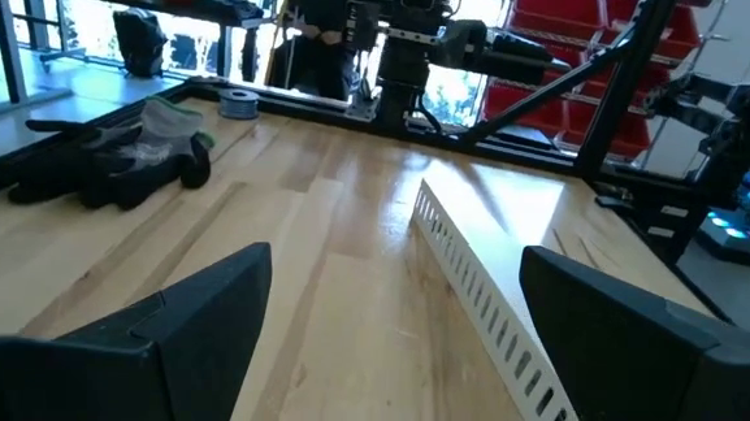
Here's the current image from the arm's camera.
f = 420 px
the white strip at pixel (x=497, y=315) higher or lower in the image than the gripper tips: lower
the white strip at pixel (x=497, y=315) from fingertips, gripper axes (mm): right 94, down 144, forward 174
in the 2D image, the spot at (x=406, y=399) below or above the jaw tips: below
